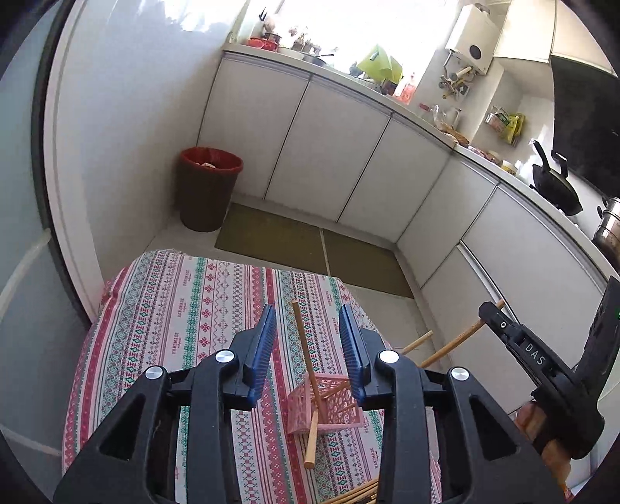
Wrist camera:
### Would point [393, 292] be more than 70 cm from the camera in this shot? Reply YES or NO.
YES

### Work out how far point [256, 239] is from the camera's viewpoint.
approximately 105.7 cm

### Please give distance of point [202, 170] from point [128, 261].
approximately 40.8 cm

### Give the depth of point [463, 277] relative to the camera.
approximately 84.6 cm

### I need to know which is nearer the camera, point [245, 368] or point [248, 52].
point [245, 368]

